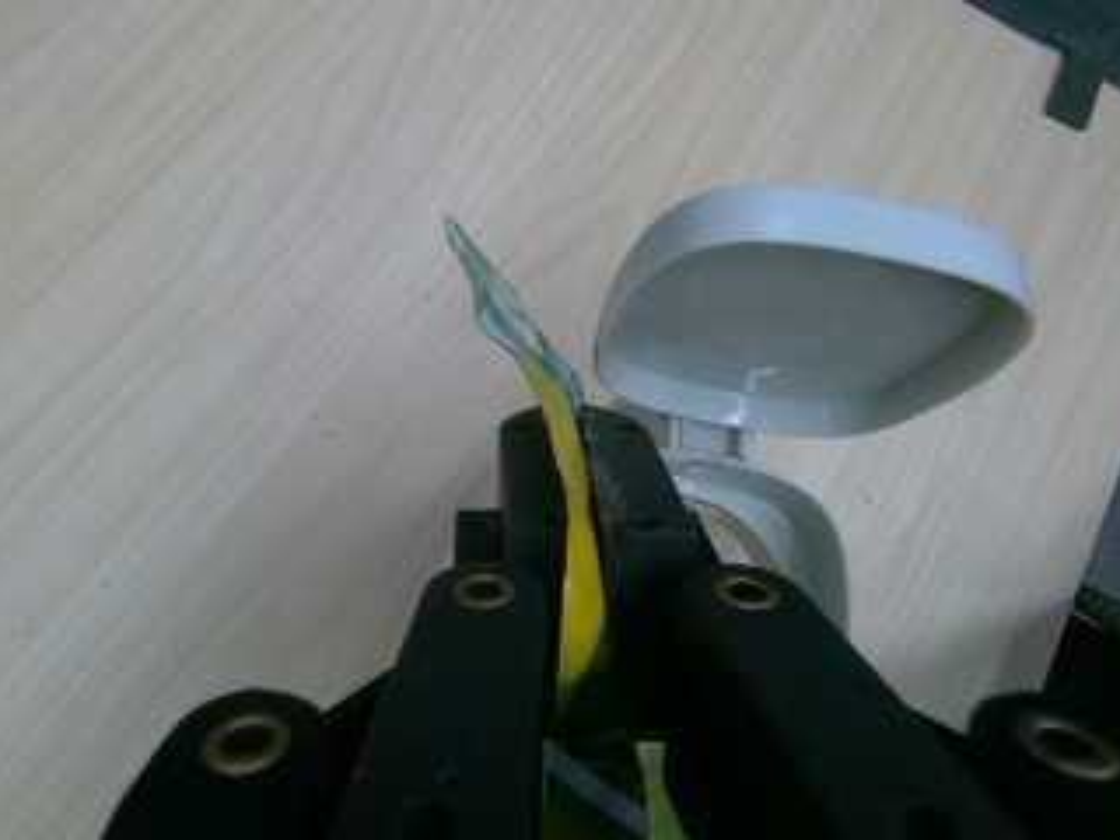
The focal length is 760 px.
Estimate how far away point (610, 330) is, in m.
0.158
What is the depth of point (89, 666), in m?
0.253
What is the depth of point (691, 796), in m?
0.070
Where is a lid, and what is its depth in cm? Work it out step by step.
Pixel: (817, 306)
Edges: (613, 282), (1024, 345)
Size in the image = √((1024 - 613)² + (345 - 282)²) = 416 px
Actual size ≈ 7.3 cm
Distance = focal length · actual size / size in the image = 760 · 7.3 / 416 = 13.3 cm
